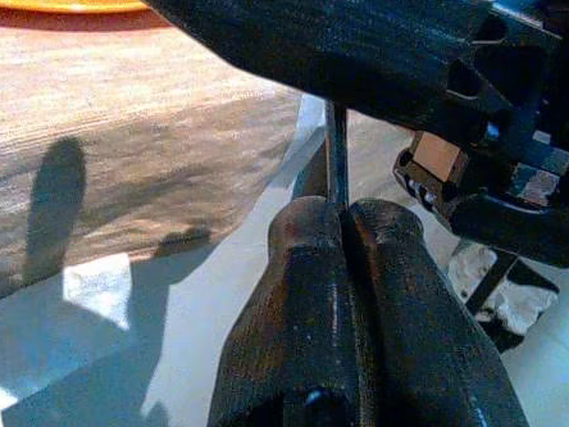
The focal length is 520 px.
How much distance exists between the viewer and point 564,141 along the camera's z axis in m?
0.097

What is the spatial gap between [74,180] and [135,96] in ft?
0.145

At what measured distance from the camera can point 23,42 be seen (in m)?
0.235

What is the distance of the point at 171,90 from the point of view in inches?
9.27

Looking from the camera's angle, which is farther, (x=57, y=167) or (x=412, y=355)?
(x=57, y=167)

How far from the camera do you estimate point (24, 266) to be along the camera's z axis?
0.732ft

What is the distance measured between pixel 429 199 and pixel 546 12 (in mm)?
44

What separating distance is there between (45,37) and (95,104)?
0.202 ft

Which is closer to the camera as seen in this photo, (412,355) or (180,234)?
(412,355)

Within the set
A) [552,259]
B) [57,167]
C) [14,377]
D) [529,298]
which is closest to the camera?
[552,259]

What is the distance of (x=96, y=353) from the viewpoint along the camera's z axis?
0.903 feet

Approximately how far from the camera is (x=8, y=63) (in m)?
0.219

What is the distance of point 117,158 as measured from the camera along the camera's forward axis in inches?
8.50

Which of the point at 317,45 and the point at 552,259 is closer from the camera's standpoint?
the point at 317,45

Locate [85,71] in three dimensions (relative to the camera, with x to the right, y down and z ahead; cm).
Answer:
(-8.8, -6.3, 22.9)

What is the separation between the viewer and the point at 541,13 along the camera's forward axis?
0.089 m

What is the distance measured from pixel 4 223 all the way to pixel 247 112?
0.118m

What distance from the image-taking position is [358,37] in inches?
3.08

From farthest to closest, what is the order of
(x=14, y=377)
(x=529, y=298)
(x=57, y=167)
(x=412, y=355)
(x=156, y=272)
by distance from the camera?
(x=529, y=298)
(x=156, y=272)
(x=14, y=377)
(x=57, y=167)
(x=412, y=355)

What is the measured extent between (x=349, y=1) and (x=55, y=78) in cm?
17.9

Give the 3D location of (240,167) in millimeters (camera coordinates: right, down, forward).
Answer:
(-23, -24, 275)

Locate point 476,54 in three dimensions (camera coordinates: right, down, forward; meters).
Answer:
(0.033, -0.027, 0.087)
